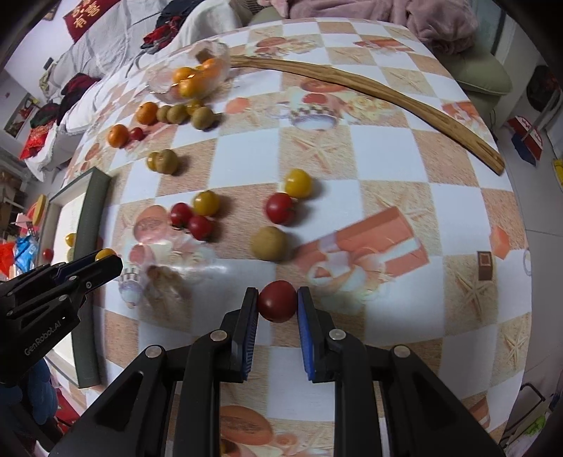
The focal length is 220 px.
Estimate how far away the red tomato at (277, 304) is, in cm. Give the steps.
Actual size ≈ 2.4 cm
Opposite edges: (277, 280), (277, 323)
Size in the image = 323 - 280 = 43 px
Distance from the camera = focal length * actual size / size in the image = 220 * 2.4 / 43 = 12.3 cm
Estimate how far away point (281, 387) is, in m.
0.132
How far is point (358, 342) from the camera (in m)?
0.072
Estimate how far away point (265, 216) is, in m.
0.169
